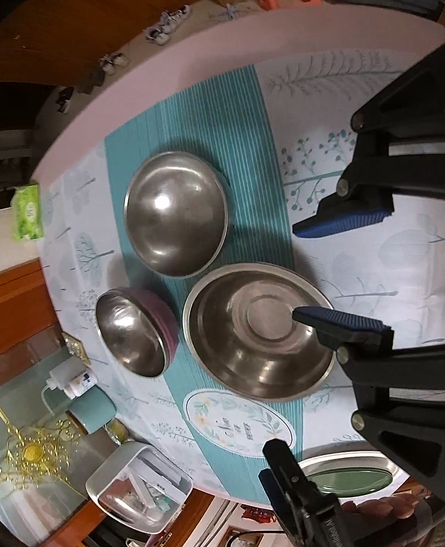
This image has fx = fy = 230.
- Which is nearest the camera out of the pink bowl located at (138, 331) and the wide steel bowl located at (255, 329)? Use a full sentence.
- In the comparison between the pink bowl located at (138, 331) and the wide steel bowl located at (255, 329), the closer to the camera is the wide steel bowl.
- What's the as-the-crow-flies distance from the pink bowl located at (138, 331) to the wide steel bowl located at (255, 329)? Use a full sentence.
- A string stretched from the pink bowl located at (138, 331) to the wide steel bowl located at (255, 329) would measure 0.156 metres.
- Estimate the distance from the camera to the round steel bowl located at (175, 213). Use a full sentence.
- The picture puts the round steel bowl located at (175, 213) at a depth of 0.213 metres.
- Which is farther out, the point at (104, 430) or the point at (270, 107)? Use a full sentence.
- Out of the point at (104, 430) and the point at (270, 107), the one further from the camera is the point at (104, 430).
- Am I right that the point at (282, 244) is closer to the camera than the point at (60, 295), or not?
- yes
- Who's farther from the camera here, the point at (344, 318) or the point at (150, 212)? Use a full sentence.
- Between the point at (150, 212) and the point at (344, 318), the one that lies farther from the camera is the point at (150, 212).
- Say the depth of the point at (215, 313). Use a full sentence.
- The point at (215, 313) sits 0.237 metres from the camera.
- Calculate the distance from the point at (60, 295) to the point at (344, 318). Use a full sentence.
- The segment joining the point at (60, 295) and the point at (344, 318) has a length of 0.588 metres.
